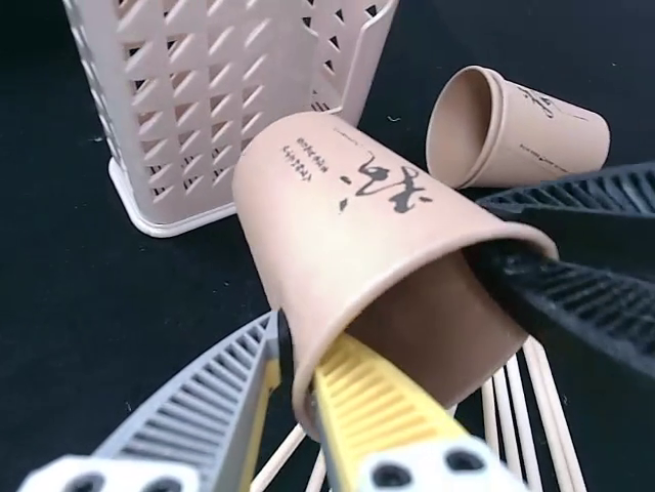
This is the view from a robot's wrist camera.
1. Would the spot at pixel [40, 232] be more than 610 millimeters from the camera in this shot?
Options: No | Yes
No
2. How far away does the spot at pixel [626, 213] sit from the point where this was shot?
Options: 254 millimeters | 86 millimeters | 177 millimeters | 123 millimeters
123 millimeters
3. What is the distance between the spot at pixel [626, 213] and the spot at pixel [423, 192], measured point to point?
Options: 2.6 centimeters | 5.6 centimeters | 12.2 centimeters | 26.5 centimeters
5.6 centimeters
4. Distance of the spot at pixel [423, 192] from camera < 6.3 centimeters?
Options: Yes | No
No
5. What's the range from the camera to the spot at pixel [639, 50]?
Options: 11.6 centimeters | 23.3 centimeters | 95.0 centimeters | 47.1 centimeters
47.1 centimeters
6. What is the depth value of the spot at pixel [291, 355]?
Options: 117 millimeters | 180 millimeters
117 millimeters
